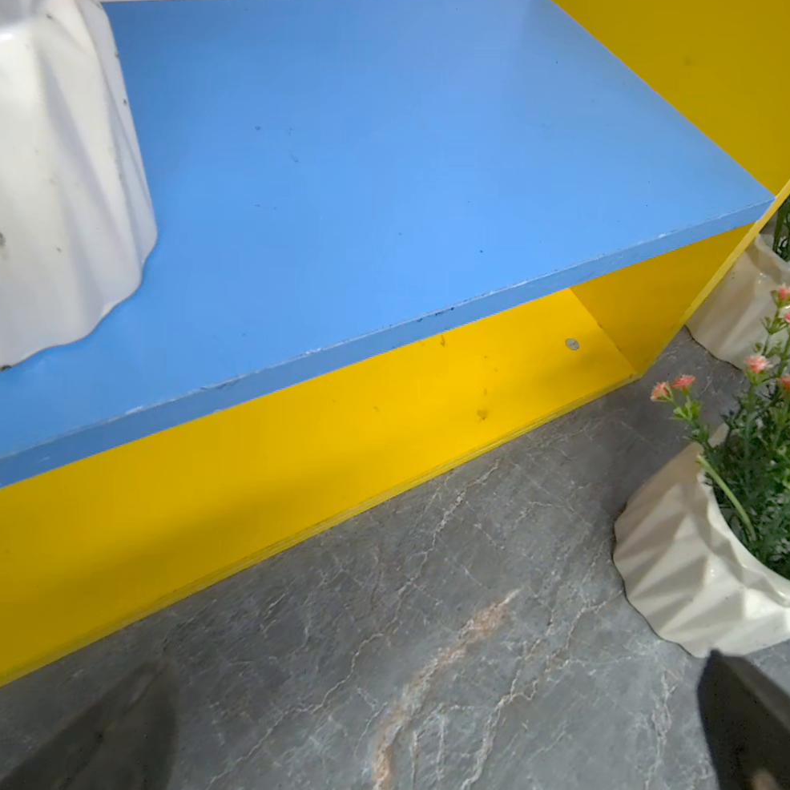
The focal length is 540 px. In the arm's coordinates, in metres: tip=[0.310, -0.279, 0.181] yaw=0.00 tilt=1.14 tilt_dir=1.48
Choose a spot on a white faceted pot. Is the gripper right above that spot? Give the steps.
White faceted pot: at (735, 310)
Spot straight below the gripper: (350, 774)
Error right in the image ~ 0.232 m
Error up in the image ~ 0.241 m
Image right, in the arm's axes = (cos(yaw), sin(yaw)) = (cos(0.00), sin(0.00)) = (1.000, 0.000)
Image up, in the arm's axes = (-sin(yaw), cos(yaw)) = (0.000, 1.000)
Move = error right * image right + error up * image up = 0.232 * (1.000, 0.000) + 0.241 * (0.000, 1.000) = (0.232, 0.241) m
Goal = tip + move = (0.310, -0.279) + (0.232, 0.241) = (0.542, -0.038) m
Distance to move = sqrt(0.232**2 + 0.241**2) = 0.335 m
Lined up (within 0.02 m)? 0.335 >= 0.02, so no
